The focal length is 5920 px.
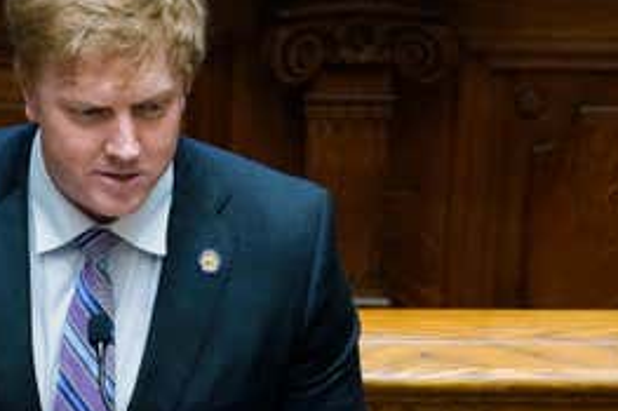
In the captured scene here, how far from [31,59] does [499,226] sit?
5995 mm

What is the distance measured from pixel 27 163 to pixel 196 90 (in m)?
5.27

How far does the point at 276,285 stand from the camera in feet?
20.1

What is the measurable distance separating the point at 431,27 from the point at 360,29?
15cm

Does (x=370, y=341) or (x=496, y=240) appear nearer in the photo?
(x=370, y=341)

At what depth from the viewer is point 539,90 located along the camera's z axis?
1165 cm

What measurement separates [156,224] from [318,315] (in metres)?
0.22

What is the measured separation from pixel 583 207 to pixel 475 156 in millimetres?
249

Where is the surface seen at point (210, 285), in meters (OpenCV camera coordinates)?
(-0.10, 0.08, 6.07)

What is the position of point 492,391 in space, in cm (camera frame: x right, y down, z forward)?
(22, 22, 715)

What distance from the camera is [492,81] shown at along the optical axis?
11620 millimetres

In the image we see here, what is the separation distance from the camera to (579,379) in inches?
282

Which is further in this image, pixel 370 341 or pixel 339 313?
pixel 370 341

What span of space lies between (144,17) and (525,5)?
595cm

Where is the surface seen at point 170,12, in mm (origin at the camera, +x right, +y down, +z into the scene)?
(-133, -185, 5698)

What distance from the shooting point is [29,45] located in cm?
575

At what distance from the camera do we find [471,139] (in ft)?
38.1

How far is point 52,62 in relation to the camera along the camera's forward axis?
18.7 feet

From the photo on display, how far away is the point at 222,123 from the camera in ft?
37.6

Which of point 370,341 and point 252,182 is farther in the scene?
point 370,341

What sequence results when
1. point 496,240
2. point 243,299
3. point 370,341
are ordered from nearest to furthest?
point 243,299 → point 370,341 → point 496,240

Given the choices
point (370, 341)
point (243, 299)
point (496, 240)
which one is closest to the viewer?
point (243, 299)

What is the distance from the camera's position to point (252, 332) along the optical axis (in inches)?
240
